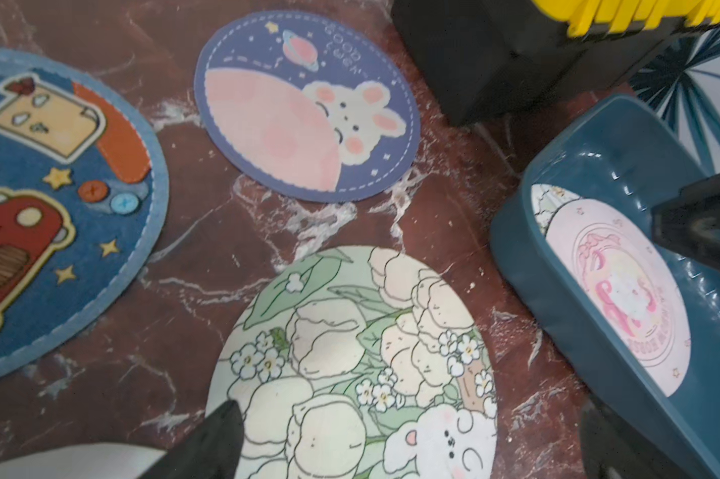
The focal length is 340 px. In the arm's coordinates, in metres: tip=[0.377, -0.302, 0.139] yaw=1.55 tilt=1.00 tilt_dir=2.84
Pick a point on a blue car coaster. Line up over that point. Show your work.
Blue car coaster: at (31, 212)
Where the gripper would land: (324, 406)
Error right in the image ≈ -0.163 m
Error up in the image ≈ 0.086 m
Image right, in the arm's axes = (cos(yaw), sin(yaw)) = (cos(1.55), sin(1.55)) = (0.021, 1.000)
Image up, in the arm's axes = (-sin(yaw), cos(yaw)) = (-1.000, 0.021)
Move = error right · image right + error up · image up = -0.163 · (0.021, 1.000) + 0.086 · (-1.000, 0.021) = (-0.089, -0.161) m
Goal = tip + move = (0.377, -0.302) + (-0.089, -0.161) = (0.288, -0.463) m
Length of the move = √((-0.089)² + (-0.161)²) = 0.184 m
Lined up to begin with (within 0.02 m)? 0.184 ≥ 0.02, so no
